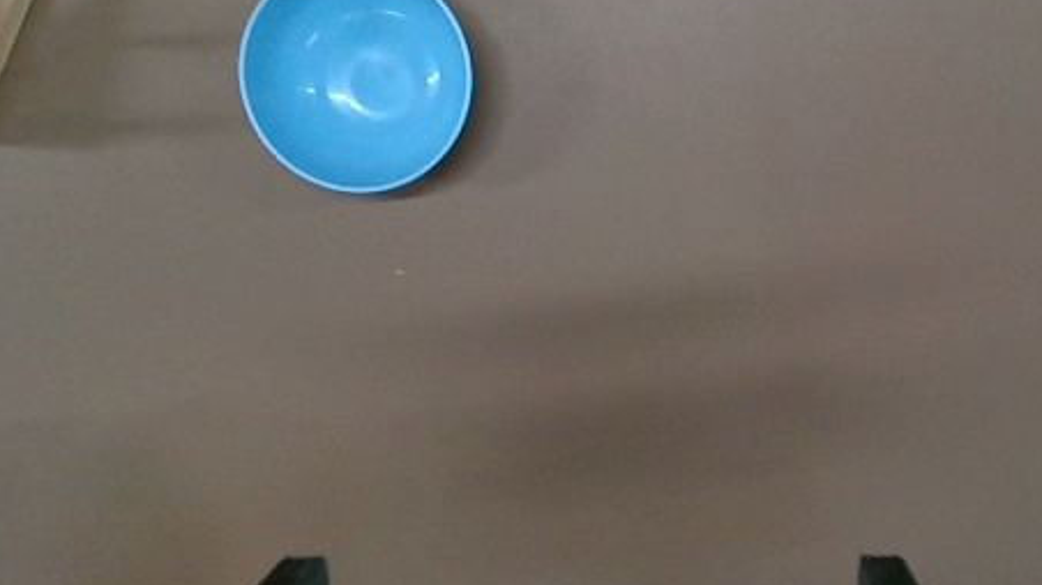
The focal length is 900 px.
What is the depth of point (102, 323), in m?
0.585
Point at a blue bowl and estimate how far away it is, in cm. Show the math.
Pixel: (356, 61)
Opposite edges: (240, 74), (471, 74)
Apparent size = 471 − 240 = 231 px
True size ≈ 13.4 cm
Depth = focal length × true size ÷ apparent size = 900 × 13.4 ÷ 231 = 52.2 cm
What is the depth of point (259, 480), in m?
0.601
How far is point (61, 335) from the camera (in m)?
0.586
